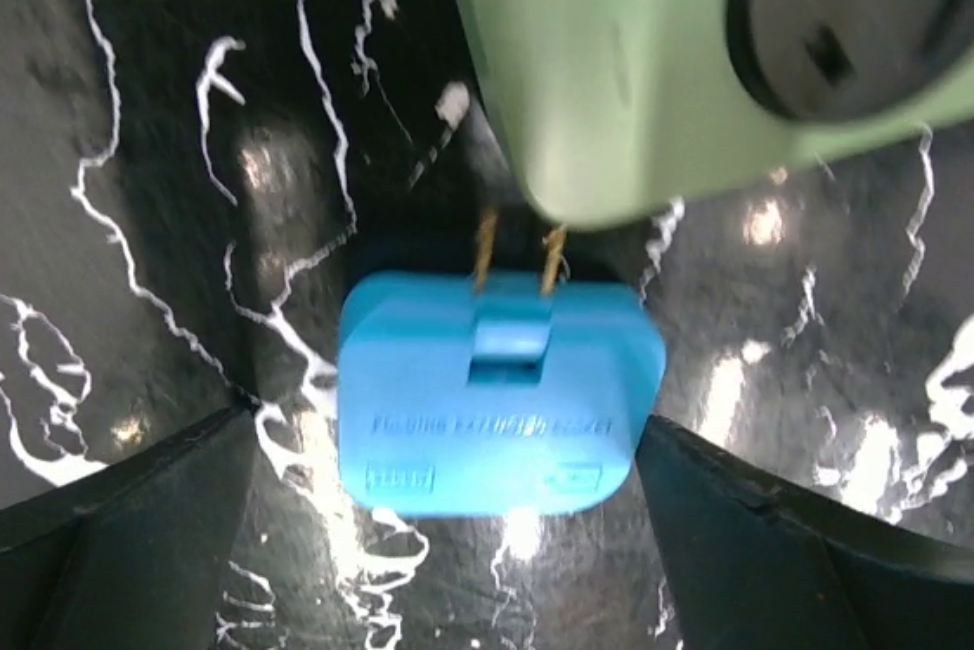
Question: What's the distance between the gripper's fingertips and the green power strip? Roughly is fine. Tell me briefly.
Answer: Looks like 8cm.

